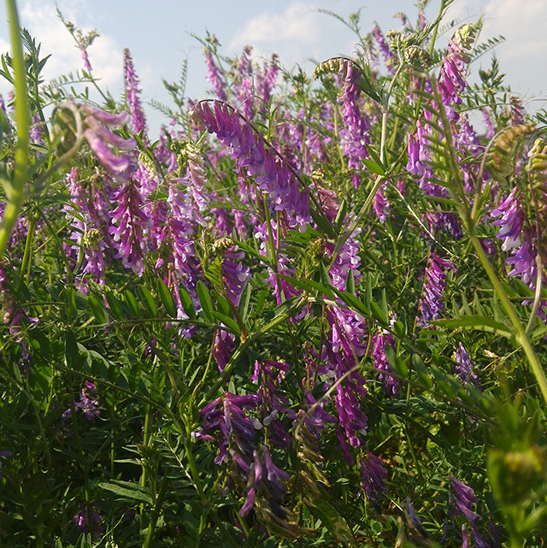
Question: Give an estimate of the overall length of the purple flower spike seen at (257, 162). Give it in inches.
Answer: 3.1 inches

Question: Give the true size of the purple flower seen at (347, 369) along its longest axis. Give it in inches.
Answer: 2.6 inches

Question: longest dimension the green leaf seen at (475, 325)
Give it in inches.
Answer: 1.1 inches

